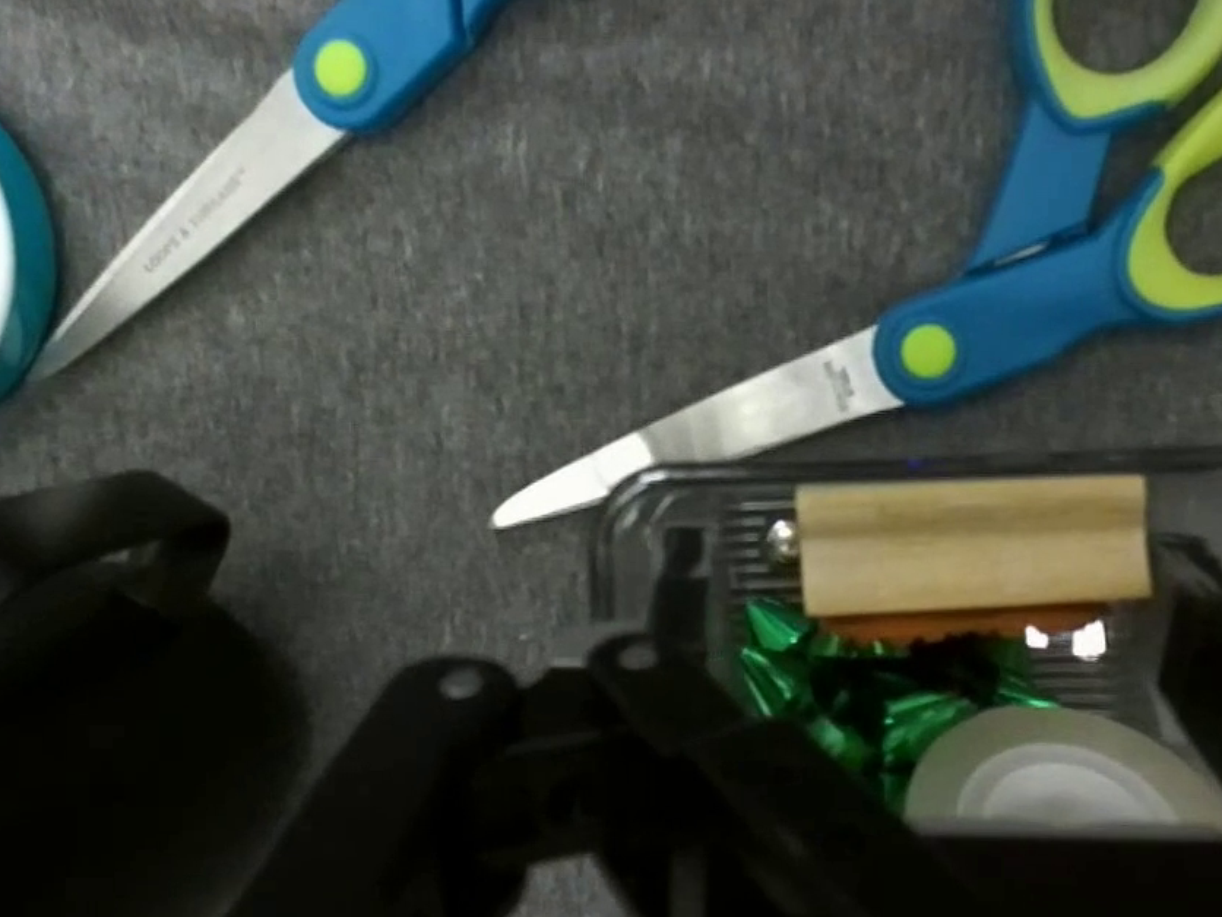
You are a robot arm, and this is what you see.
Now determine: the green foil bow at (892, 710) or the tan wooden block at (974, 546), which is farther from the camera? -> The green foil bow is deeper.
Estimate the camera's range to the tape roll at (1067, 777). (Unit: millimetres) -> 174 millimetres or so.
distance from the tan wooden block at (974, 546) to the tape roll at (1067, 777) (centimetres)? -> My estimate is 4.4 centimetres.
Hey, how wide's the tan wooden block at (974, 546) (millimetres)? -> 19 millimetres wide.
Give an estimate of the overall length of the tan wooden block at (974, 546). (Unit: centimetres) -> Roughly 5.2 centimetres.
